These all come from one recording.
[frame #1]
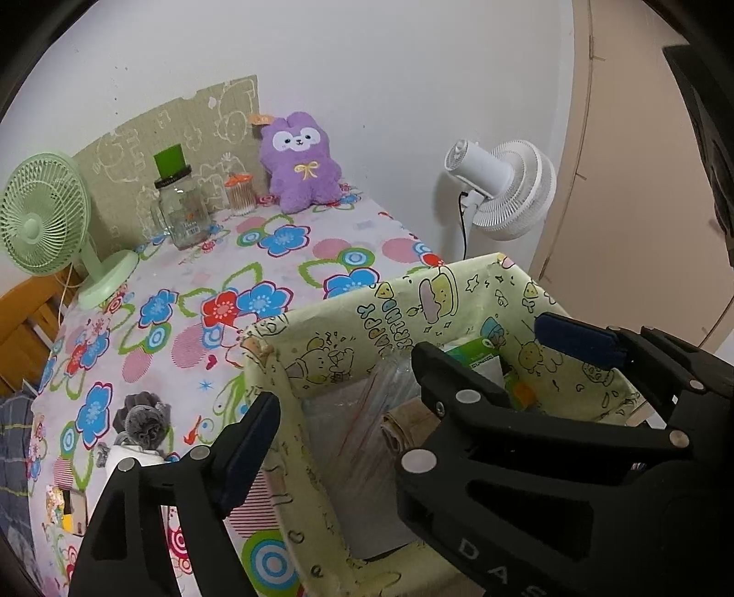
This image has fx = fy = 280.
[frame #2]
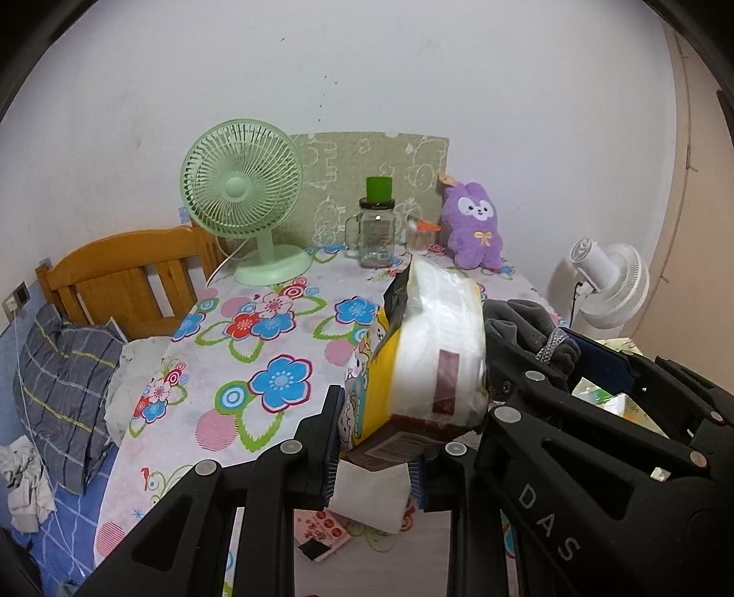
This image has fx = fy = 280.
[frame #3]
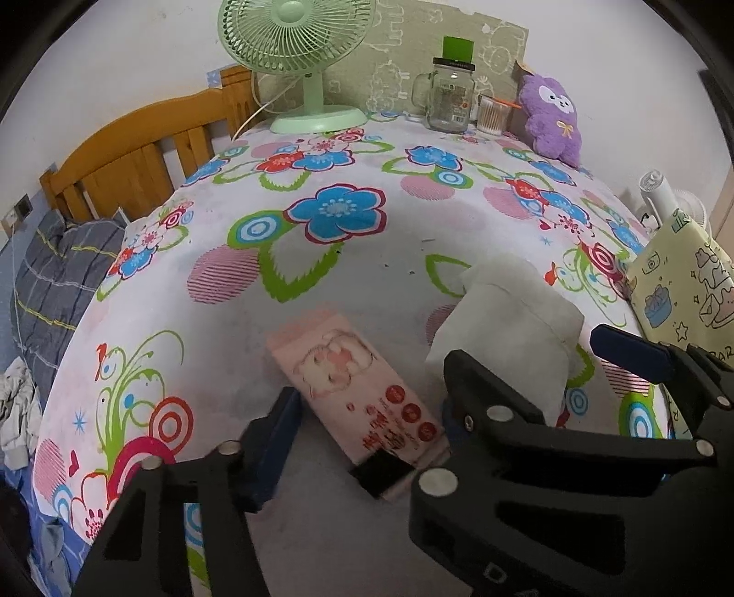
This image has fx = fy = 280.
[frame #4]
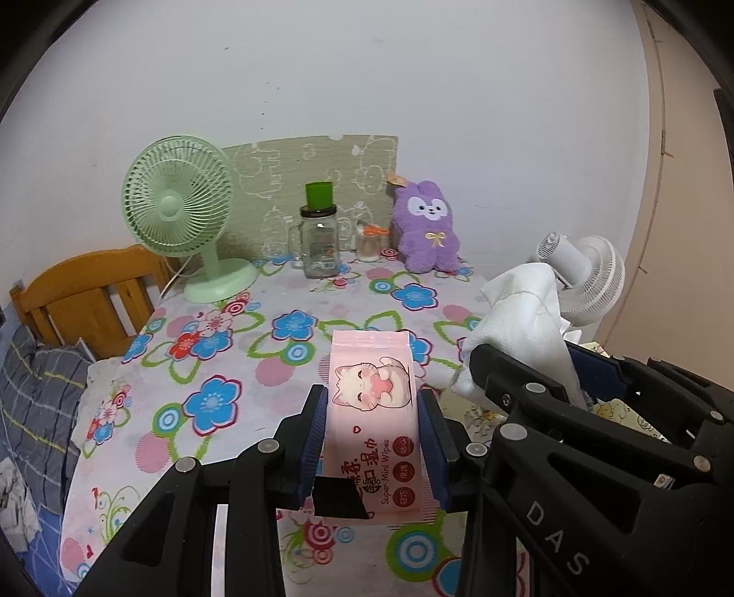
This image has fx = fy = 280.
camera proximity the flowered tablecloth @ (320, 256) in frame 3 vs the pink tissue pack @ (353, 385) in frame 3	pink tissue pack
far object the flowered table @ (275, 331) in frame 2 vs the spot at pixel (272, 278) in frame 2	spot at pixel (272, 278) in frame 2
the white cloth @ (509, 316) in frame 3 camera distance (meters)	0.113
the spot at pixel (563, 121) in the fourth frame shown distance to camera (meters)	0.525
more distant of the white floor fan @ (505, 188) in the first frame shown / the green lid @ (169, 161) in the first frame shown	white floor fan
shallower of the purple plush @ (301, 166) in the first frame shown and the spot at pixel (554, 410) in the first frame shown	spot at pixel (554, 410) in the first frame shown
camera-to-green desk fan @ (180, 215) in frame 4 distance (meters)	0.345
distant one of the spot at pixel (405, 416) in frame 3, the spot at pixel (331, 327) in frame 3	spot at pixel (331, 327) in frame 3
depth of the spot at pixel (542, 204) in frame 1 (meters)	0.511
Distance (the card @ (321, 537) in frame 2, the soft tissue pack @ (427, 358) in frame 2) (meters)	0.226
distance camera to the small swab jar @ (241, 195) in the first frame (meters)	0.463
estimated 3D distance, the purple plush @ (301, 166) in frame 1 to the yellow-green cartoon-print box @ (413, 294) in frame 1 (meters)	0.388
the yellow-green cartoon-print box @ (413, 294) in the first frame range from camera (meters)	0.182
